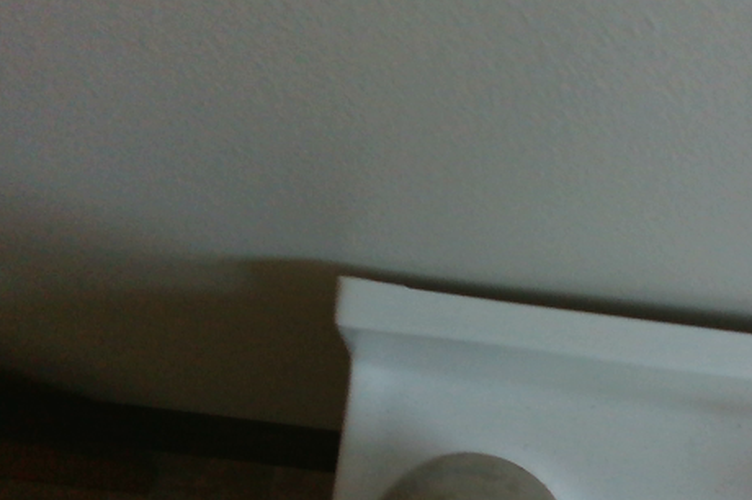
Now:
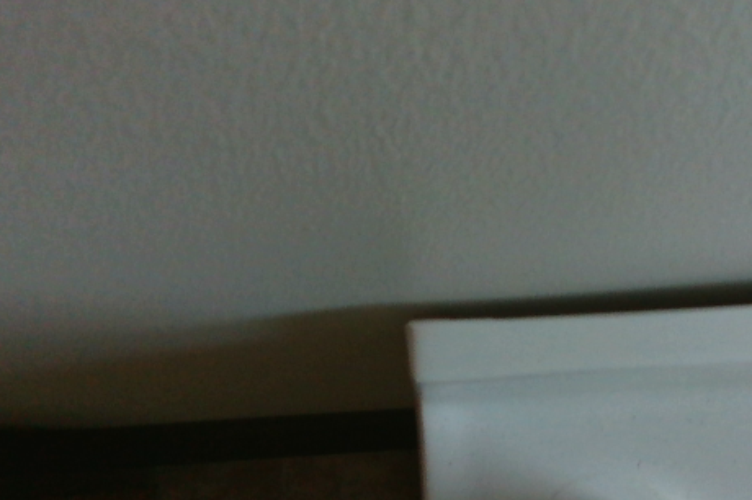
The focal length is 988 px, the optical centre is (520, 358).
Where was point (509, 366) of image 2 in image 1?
[419, 330]
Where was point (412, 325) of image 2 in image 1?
[341, 279]
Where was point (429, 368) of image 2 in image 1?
[349, 315]
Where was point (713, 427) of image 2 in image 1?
[593, 427]
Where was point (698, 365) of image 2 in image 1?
[574, 359]
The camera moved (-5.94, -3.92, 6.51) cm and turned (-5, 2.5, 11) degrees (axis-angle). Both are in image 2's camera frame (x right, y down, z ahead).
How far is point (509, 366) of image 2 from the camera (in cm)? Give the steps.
In image 1: (419, 330)
Lens distortion: small
Without the rotation = (419, 330) rotated by (5, -2.5, -11) degrees = (363, 268)
Disparity in x = 363 - 509 = -146 px
Pixels from centre = 363 - 520 = -157 px
Depth = (focal length · move right - pixels from centre · move ahead) / disparity = (988 · (-5.94) - (-157) · 6.51) / (-146) = (-5868.72 - (-1022.07)) / (-146) = -4846.65 / (-146) = 33.2 cm
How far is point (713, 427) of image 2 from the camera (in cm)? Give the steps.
In image 1: (593, 427)
Lens distortion: small
Without the rotation = (593, 427) rotated by (5, -2.5, -11) degrees = (553, 330)
Disparity in x = 553 - 713 = -160 px
Pixels from centre = 553 - 520 = 33 px
Depth = (focal length · move right - pixels from centre · move ahead) / disparity = (988 · (-5.94) - 33 · 6.51) / (-160) = (-5868.72 - 214.83) / (-160) = -6083.55 / (-160) = 38.0 cm
